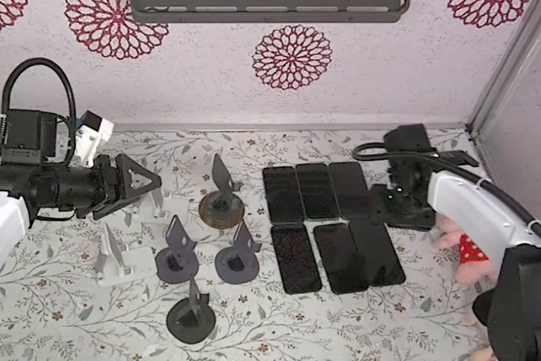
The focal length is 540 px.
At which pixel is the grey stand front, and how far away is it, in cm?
(184, 323), 92.3 cm
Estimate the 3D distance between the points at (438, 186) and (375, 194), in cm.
21.5
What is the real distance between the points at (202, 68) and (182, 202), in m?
0.301
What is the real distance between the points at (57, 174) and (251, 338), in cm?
44.8
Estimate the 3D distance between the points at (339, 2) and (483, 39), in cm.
38.1
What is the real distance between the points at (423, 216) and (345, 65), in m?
0.433
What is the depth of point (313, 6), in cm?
95.5
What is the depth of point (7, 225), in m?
0.566
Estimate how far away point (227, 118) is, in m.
1.270
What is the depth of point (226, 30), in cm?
109.7
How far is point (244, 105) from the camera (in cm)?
124.9
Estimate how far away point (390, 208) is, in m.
0.859
